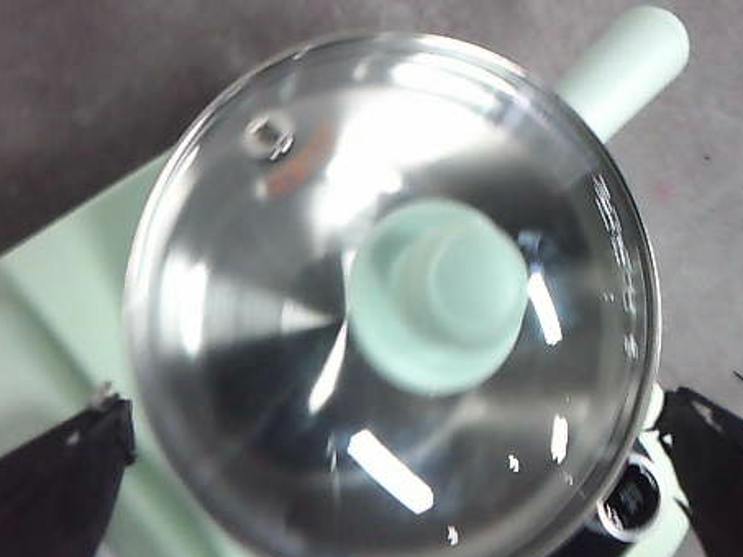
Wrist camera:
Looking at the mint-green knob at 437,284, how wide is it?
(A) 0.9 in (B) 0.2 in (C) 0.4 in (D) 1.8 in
(D)
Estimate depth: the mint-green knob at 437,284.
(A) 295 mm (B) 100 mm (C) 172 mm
(C)
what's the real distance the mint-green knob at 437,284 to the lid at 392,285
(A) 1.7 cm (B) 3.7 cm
(A)
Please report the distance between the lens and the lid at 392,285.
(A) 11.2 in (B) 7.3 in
(B)
